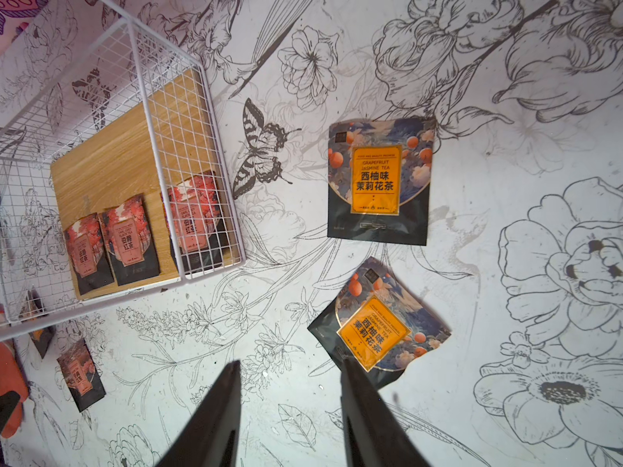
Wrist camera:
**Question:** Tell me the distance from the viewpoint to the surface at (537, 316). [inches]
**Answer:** approximately 7.5 in

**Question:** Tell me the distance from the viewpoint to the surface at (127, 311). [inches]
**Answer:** approximately 13.2 in

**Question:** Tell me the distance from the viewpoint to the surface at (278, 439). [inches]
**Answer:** approximately 10.6 in

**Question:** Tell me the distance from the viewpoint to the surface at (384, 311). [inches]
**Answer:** approximately 8.6 in

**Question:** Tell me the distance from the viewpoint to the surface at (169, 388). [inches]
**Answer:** approximately 12.6 in

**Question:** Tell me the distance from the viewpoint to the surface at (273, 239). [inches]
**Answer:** approximately 9.9 in

